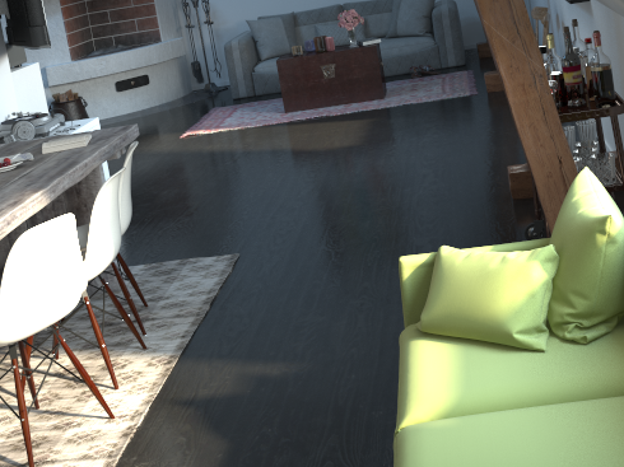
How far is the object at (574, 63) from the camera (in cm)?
458.8
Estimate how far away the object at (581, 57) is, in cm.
487.8
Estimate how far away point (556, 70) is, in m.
4.618
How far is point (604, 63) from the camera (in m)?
4.446
